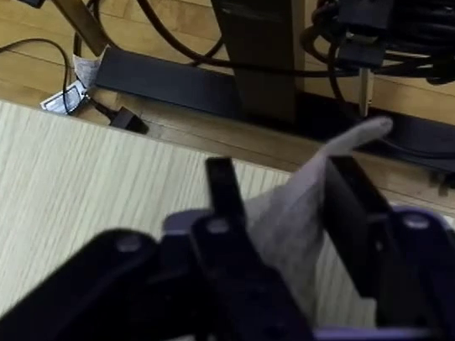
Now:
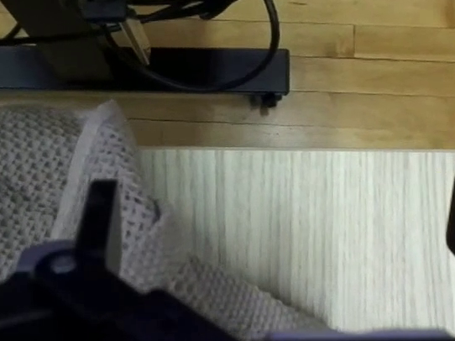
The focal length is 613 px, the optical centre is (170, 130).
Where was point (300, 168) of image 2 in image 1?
out of view
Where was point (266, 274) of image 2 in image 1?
out of view
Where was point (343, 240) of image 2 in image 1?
out of view
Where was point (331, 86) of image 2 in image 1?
out of view
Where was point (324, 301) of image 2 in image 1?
out of view
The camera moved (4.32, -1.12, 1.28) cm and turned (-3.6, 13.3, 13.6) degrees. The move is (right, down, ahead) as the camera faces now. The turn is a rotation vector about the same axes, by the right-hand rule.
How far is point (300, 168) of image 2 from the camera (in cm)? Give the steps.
Same point in image 1: out of view, so can't triangulate
Estimated depth ≈ 28.2 cm
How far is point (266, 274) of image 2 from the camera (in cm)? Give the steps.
Same point in image 1: out of view, so can't triangulate
Estimated depth ≈ 27.6 cm
